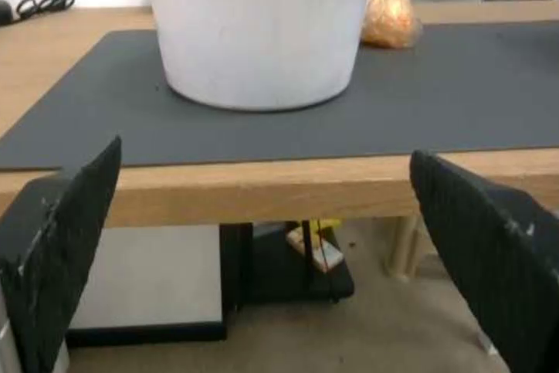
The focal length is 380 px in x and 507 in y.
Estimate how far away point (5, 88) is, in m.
0.420
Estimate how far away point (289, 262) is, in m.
1.337
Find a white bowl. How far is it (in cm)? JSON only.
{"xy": [259, 24], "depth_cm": 30.3}
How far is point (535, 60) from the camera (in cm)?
47.8
